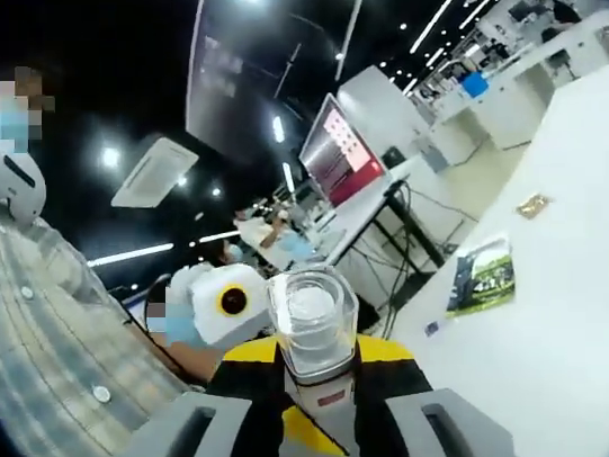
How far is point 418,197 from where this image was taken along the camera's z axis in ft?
5.84

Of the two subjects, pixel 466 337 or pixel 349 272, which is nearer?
pixel 466 337

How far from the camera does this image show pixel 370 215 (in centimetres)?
43.8

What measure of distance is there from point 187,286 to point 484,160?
329.1 centimetres

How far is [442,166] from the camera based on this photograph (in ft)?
11.30

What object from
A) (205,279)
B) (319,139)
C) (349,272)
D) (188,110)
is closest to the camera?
(205,279)

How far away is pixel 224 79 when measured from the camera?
0.55 metres

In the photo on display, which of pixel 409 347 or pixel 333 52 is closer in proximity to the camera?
pixel 409 347

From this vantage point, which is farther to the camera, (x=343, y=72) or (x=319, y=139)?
(x=343, y=72)

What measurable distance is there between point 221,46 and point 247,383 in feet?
2.23

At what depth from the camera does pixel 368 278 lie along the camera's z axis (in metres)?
1.73

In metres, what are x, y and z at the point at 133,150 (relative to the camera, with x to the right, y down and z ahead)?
(-1.656, -0.758, 1.767)

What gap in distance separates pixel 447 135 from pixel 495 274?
3.42 m

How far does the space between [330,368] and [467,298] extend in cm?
30.0

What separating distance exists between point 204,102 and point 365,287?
5.174 ft

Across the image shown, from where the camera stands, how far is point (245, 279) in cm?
18.4

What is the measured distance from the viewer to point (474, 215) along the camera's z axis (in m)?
1.68

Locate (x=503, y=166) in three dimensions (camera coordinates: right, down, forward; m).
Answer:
(2.053, -0.673, 1.764)

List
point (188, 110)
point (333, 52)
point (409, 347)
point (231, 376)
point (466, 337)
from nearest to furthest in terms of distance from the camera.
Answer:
1. point (231, 376)
2. point (466, 337)
3. point (409, 347)
4. point (188, 110)
5. point (333, 52)

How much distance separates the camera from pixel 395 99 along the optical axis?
3970 mm

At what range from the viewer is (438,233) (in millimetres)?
1801

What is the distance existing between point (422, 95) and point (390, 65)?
1.02 m

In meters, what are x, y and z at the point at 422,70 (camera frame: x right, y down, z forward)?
(2.678, -3.722, 4.127)
